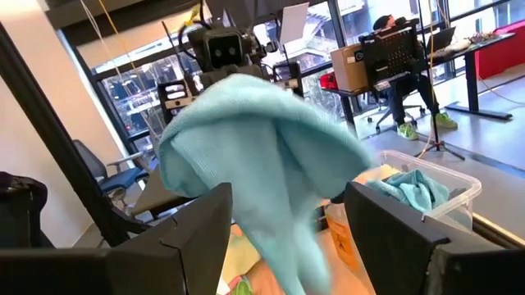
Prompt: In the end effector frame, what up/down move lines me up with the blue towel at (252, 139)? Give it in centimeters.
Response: 0.7 cm up

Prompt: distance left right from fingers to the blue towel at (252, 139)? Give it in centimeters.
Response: 1.9 cm left

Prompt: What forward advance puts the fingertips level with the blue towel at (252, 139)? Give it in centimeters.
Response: 4.8 cm

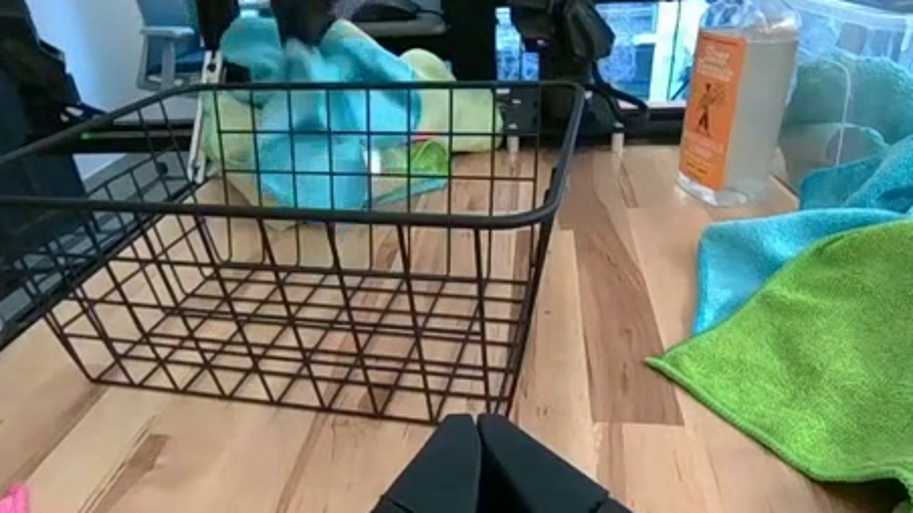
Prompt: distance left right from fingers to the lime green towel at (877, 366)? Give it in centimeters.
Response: 21.1 cm right

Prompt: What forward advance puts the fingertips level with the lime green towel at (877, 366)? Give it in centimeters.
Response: 19.3 cm

